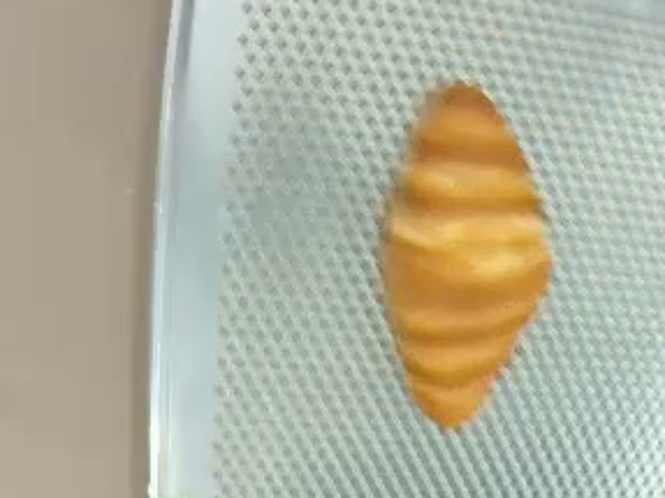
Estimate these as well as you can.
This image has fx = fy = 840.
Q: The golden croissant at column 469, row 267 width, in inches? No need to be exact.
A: 3 inches
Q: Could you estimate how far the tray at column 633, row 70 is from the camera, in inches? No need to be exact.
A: 15 inches
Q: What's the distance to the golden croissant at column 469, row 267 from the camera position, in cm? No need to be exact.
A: 33 centimeters
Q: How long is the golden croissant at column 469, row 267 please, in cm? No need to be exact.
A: 14 centimeters
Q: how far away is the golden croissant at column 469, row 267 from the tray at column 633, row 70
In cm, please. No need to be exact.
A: 13 centimeters
